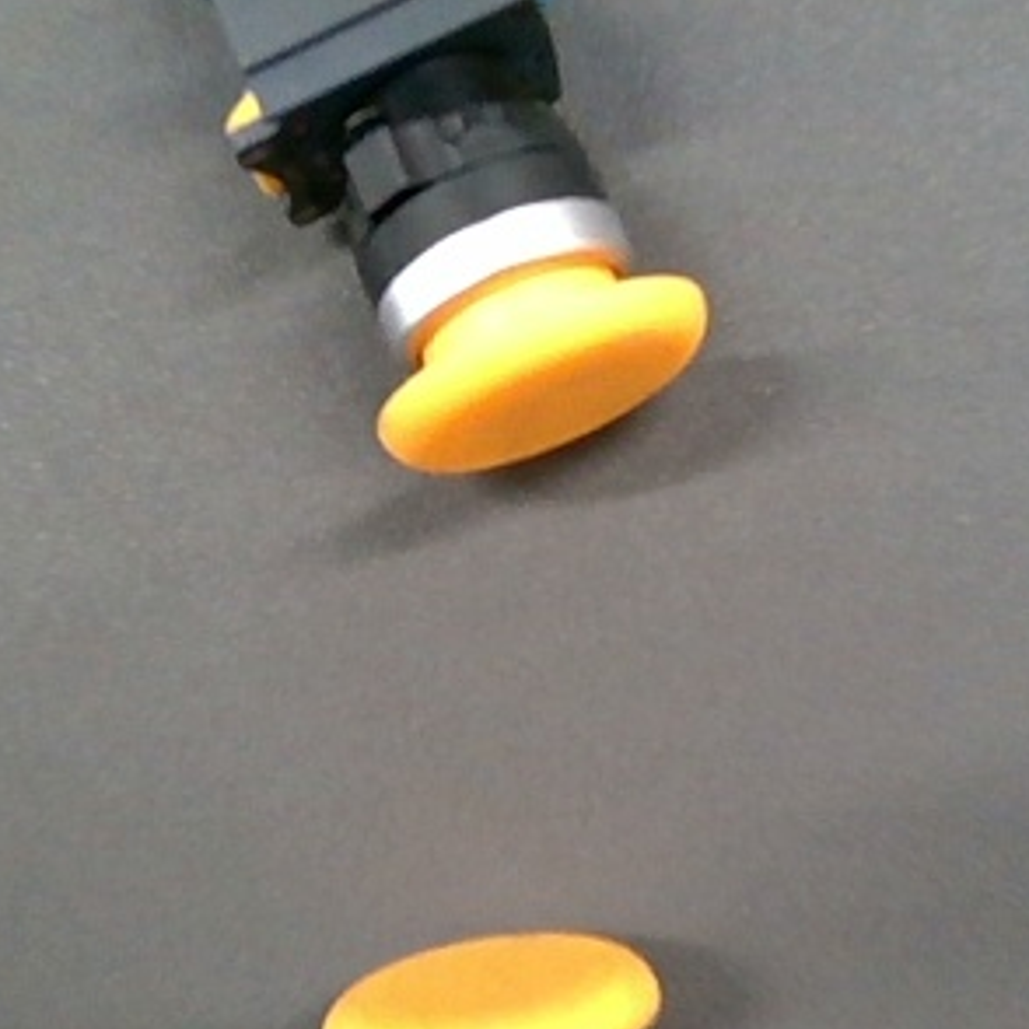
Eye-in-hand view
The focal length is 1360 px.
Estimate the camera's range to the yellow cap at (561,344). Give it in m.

0.139 metres.

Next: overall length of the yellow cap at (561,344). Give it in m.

0.036 metres.

